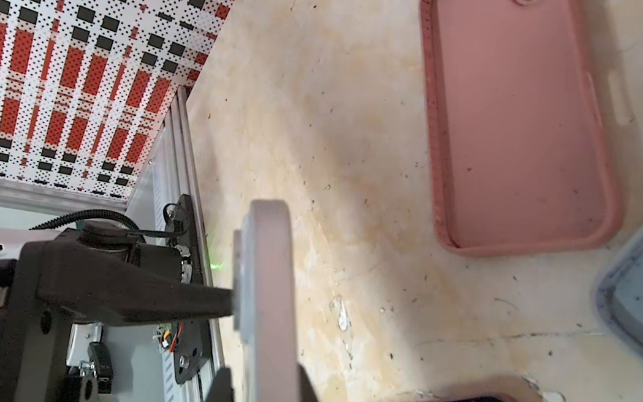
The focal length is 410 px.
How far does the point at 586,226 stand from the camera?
0.181 meters

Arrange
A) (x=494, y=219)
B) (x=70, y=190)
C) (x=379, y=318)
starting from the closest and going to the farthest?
(x=494, y=219) < (x=379, y=318) < (x=70, y=190)

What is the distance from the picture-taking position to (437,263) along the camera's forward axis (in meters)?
0.229

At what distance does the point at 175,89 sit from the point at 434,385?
571 millimetres

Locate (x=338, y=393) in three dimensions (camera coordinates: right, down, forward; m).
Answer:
(0.007, 0.108, 0.268)

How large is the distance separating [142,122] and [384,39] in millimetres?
516

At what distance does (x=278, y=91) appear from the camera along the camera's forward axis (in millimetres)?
383

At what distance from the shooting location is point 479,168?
0.218 meters

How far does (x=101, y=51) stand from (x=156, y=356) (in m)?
0.409

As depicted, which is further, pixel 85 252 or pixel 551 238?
pixel 551 238

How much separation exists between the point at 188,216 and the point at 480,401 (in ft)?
1.227

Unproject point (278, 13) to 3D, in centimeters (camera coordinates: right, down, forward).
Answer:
(-4.5, -18.2, 41.0)

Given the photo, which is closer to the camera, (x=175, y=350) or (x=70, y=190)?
(x=175, y=350)

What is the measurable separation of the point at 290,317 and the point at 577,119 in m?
0.166

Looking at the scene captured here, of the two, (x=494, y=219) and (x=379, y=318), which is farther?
(x=379, y=318)

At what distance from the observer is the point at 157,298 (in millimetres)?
153

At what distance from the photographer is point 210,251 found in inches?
17.32

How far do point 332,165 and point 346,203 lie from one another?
0.105 ft

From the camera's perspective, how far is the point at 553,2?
0.663 feet

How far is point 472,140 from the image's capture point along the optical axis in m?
0.224

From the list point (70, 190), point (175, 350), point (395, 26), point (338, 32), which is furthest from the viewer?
point (70, 190)

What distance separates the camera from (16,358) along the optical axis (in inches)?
4.82

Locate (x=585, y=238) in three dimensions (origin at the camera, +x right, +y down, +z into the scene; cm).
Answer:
(9.8, 1.2, 17.8)
